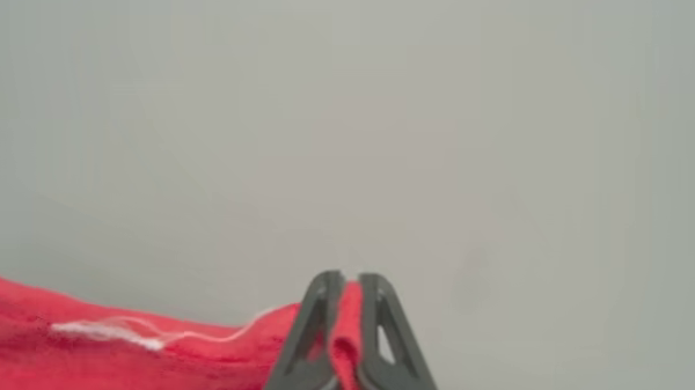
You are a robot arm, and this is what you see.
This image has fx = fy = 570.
Which one is more in the foreground, pixel (682,188) or pixel (525,291)? Answer: pixel (682,188)
Would pixel (22,83) be farther from the viewpoint than pixel (393,89)? Answer yes or no. Answer: yes
Is the distance from the camera to pixel (636,206) greater than the distance to pixel (255,160)? Answer yes or no. Answer: no
Tell me the distance from the viewpoint to pixel (653,15). Answer: ~31.1cm
